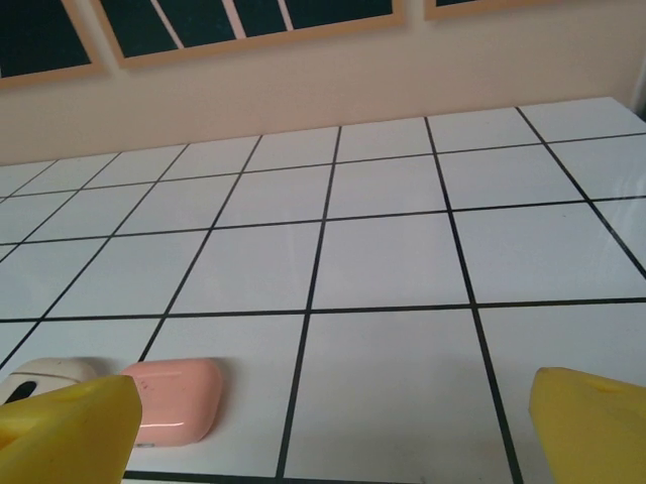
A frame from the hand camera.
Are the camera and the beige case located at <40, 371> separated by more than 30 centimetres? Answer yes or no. no
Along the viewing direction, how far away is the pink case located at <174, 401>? 19.1 centimetres
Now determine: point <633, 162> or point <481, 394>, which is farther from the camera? point <633, 162>
